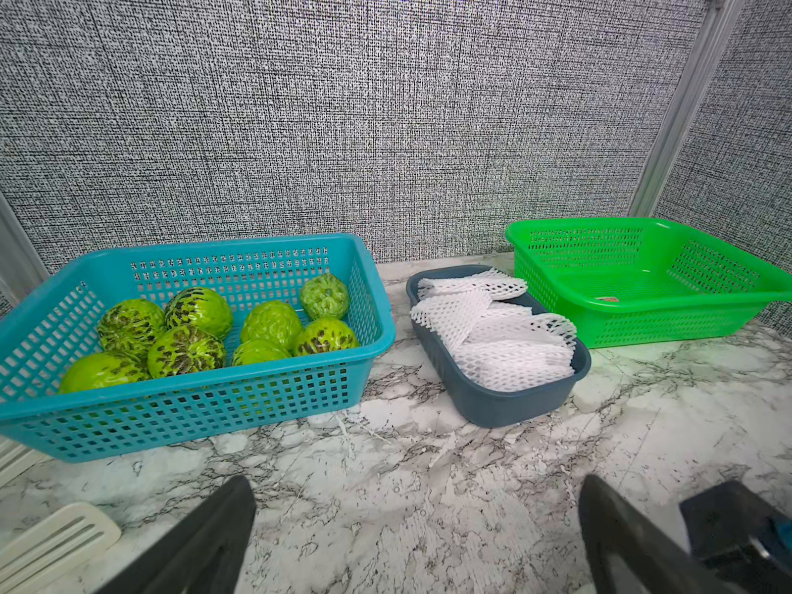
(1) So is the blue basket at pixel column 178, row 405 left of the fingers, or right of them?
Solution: Left.
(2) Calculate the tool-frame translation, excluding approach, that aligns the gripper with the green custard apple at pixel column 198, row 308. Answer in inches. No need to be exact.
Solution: 10 inches left and 4 inches down.
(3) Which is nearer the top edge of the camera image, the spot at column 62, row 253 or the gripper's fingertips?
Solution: The spot at column 62, row 253.
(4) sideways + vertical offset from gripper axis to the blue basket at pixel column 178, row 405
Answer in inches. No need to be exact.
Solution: 8 inches left and 4 inches down.
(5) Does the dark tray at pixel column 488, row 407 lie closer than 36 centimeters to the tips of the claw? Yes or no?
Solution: Yes.
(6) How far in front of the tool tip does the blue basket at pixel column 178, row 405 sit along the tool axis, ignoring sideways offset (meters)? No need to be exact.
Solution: About 0.15 meters.
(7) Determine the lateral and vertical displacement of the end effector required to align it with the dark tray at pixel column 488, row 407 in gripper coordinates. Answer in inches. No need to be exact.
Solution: 3 inches right and 6 inches down.
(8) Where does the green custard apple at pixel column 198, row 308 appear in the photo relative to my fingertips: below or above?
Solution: Above.
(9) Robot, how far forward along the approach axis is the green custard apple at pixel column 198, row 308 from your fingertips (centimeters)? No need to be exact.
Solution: About 29 centimeters.
